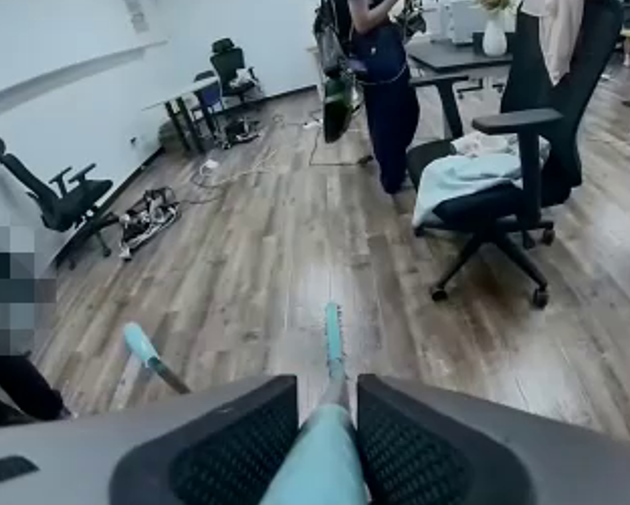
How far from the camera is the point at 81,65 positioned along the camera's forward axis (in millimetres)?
2581

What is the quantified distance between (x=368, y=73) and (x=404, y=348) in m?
1.272

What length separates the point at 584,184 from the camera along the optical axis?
1415 millimetres

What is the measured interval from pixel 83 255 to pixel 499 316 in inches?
117.35

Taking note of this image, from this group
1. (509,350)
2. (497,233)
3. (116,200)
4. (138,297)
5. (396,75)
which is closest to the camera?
(509,350)

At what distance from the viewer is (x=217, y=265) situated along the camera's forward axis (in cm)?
174.2

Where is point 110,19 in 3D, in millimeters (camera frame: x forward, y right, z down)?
(2886, -2700, -2942)

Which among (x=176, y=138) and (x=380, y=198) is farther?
(x=176, y=138)

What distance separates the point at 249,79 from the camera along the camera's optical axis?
426.8cm

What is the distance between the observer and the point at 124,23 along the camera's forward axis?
3.146 m

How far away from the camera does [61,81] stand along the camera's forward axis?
7.689 feet

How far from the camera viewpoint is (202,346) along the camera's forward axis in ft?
4.324

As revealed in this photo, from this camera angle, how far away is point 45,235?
218.0cm

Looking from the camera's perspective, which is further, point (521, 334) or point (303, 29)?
point (303, 29)

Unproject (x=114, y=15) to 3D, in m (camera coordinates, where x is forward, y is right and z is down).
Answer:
(2.943, -2.706, -3.060)

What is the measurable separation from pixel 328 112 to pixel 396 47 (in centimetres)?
50.7

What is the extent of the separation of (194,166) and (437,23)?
2708 millimetres

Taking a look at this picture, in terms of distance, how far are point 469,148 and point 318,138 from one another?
2.048 m

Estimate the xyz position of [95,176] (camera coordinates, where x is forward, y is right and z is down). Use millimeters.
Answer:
(2867, -2383, -778)

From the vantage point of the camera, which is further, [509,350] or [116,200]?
[116,200]

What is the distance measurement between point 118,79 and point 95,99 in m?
0.565

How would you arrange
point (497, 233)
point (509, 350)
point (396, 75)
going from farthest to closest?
point (396, 75), point (497, 233), point (509, 350)

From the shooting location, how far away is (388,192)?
184.9 cm
